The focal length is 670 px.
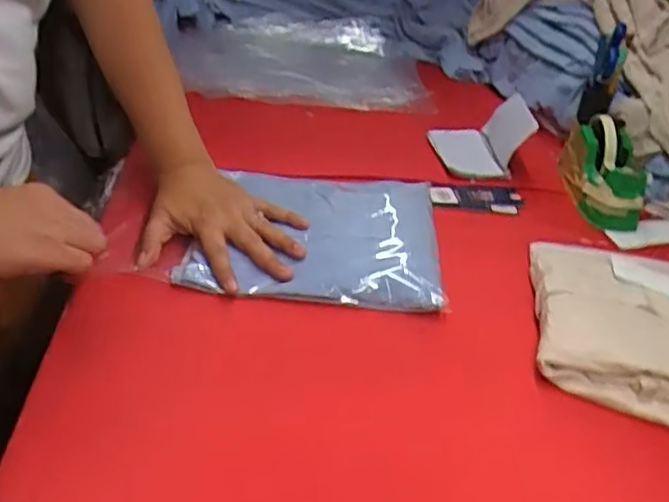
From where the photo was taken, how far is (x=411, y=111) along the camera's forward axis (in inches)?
43.81

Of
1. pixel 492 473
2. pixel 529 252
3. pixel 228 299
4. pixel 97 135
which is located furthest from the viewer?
pixel 97 135

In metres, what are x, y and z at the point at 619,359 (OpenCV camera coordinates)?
(0.245, 0.093, 0.573)

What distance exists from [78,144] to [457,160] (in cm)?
70.9

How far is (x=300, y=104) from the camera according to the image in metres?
1.041

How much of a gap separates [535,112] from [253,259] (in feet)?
1.861

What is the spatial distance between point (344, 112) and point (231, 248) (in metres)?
0.471

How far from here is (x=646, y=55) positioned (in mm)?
858

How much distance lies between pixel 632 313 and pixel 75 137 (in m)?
1.019

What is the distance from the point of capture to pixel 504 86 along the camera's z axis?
3.684 ft

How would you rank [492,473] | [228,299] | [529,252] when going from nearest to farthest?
[492,473] → [228,299] → [529,252]

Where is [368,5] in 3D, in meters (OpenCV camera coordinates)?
(0.069, -0.501, 1.357)

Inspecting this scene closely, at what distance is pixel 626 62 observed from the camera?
2.818 ft

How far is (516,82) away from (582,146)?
267 millimetres

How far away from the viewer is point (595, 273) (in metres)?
0.674

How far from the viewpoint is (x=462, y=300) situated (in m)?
0.640

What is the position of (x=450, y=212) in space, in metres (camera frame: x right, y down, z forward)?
(0.141, -0.047, 0.811)

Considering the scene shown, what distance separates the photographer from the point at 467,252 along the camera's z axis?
70.5cm

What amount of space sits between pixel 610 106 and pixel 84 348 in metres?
0.714

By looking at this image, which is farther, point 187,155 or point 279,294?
point 187,155

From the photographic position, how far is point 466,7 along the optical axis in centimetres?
132.3

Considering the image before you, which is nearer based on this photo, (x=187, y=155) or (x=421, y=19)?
(x=187, y=155)

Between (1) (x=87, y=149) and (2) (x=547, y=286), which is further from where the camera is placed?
(1) (x=87, y=149)
